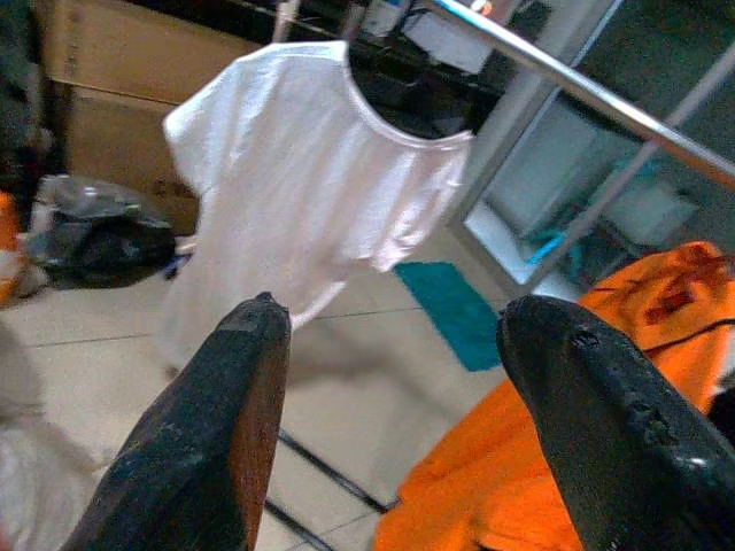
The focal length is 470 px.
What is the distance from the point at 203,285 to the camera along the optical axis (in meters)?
0.667

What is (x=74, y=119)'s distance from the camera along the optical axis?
994 mm

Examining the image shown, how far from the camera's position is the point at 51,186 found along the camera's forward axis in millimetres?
1062

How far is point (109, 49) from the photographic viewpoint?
3.059ft

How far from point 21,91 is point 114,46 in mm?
300

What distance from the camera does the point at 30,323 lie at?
3.137ft

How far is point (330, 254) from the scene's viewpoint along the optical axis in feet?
2.278

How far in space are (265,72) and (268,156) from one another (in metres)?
0.100

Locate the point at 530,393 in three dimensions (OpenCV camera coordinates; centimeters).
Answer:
(3.4, 2.5, 9.4)

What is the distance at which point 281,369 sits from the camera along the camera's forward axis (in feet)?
0.304

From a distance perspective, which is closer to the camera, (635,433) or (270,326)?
(635,433)

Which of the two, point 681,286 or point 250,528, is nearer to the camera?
point 250,528

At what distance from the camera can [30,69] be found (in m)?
1.017

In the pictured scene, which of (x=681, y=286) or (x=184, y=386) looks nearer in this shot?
(x=184, y=386)

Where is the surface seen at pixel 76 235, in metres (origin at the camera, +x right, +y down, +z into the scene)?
(-0.629, -0.077, 1.012)

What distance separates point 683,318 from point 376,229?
39.4 cm

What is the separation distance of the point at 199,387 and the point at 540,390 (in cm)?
6.2
